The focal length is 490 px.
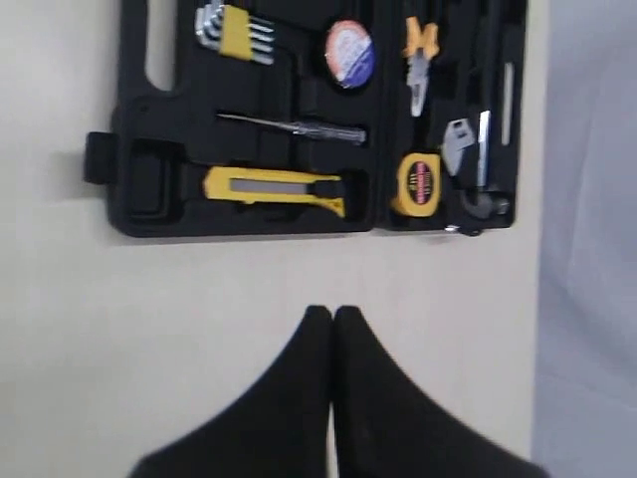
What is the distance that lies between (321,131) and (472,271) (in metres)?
0.284

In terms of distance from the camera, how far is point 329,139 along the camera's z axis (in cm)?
39.1

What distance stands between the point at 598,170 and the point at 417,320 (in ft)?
2.052

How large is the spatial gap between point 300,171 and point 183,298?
0.128m

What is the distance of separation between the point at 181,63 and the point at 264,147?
0.271 feet

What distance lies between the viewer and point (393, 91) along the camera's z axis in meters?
0.423

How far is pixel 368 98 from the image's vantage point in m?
0.410

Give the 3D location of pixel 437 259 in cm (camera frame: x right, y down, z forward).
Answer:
(12.7, 4.3, 52.2)

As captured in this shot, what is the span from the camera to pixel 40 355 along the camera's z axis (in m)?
0.288

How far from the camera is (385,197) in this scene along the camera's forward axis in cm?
42.5

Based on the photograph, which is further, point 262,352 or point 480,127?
point 480,127

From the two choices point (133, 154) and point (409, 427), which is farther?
point (133, 154)

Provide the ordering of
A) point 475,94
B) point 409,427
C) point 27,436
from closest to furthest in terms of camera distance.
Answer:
point 409,427, point 27,436, point 475,94

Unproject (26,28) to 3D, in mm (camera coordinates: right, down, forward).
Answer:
(-164, -107, 278)

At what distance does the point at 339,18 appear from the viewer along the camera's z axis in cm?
38.7

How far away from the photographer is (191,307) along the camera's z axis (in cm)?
34.6

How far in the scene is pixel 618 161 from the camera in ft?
2.933

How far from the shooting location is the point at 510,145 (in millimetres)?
546

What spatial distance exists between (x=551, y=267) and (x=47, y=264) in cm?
97.8

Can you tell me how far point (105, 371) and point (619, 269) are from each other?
920mm

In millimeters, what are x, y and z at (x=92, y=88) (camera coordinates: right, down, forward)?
(-137, -80, 301)

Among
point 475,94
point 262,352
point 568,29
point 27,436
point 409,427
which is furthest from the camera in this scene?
point 568,29
